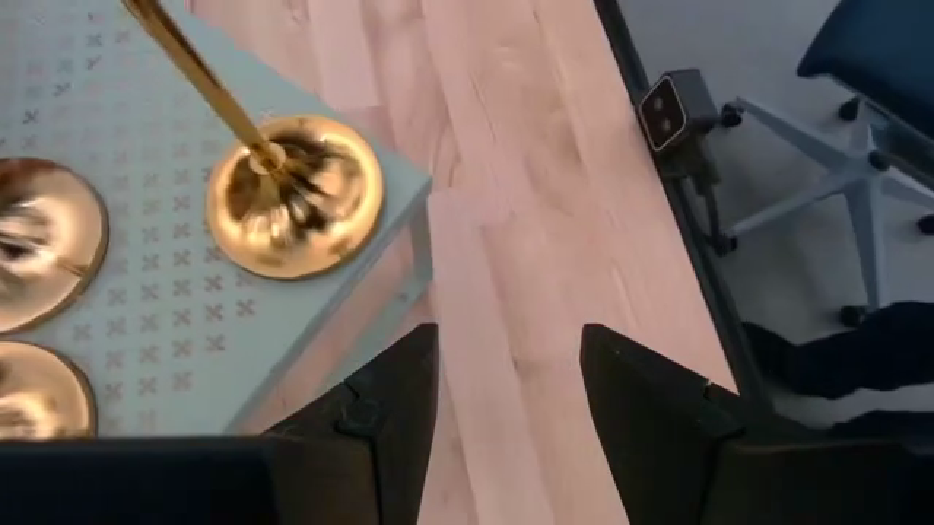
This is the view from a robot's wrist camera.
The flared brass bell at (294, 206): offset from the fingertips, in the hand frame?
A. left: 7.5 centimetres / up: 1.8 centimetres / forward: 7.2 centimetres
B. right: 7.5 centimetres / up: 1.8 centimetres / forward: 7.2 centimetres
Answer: A. left: 7.5 centimetres / up: 1.8 centimetres / forward: 7.2 centimetres
